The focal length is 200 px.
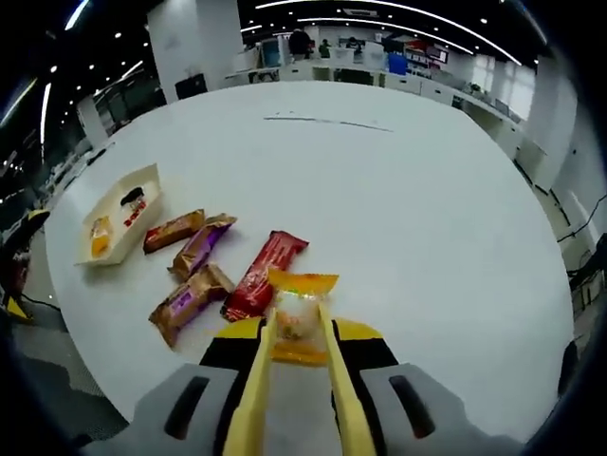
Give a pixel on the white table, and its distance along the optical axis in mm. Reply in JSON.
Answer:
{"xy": [408, 190], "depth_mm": 231}

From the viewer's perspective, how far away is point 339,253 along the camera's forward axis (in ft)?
0.59

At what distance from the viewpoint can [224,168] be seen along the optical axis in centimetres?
28.5

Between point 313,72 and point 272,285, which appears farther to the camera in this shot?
point 313,72

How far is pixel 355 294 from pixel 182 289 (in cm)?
14.4

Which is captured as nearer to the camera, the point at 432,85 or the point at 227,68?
the point at 432,85

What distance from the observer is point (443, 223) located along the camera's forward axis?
193 mm

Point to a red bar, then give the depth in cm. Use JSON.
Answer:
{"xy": [264, 285], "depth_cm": 14.8}

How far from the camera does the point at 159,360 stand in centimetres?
11.7

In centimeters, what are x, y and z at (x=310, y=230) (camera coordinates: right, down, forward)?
(1.1, -0.2, 19.9)

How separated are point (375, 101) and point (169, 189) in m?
0.62

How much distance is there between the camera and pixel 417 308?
0.14 meters

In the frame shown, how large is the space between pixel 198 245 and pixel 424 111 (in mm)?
726

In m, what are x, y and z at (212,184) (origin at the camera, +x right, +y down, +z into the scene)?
(-0.124, -0.067, 0.262)

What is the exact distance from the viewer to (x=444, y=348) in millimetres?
113

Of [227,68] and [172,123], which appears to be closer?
[172,123]

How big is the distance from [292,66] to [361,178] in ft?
7.40

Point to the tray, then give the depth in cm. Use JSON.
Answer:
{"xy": [147, 180], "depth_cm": 27.5}

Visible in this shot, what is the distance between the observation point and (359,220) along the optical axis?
0.666 ft

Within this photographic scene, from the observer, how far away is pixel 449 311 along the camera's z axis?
0.13 metres
